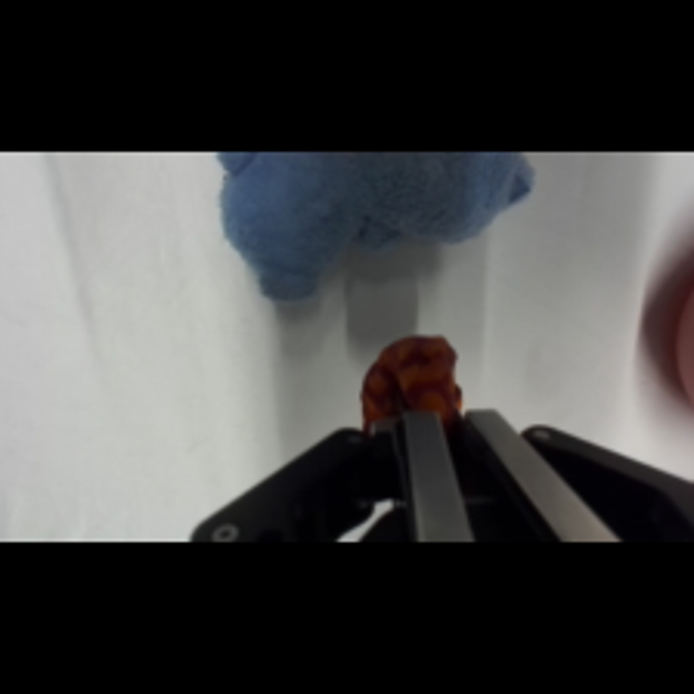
Along the viewing direction, how far away is the red ball at (x=413, y=379)? Round it. Write numbers in words. -> Fourteen centimetres
Who is nearer to the camera, the point at (x=233, y=435) or the point at (x=649, y=491)? -> The point at (x=649, y=491)
Find out if the point at (x=79, y=320) is farther than 10 centimetres from the camera -> Yep
camera to the point at (x=481, y=348) distance pls
Round it. Write numbers in words. -> Twenty-five centimetres
How much distance separates the camera from the point at (x=41, y=404)? Round it. Write numbers in words. -> Twenty-six centimetres
Would you say the point at (x=193, y=264) sits under 40 centimetres away from the camera? -> Yep
what is distance of the point at (x=329, y=286) to the camera
Round it. Write numbers in words. -> Twenty-four centimetres
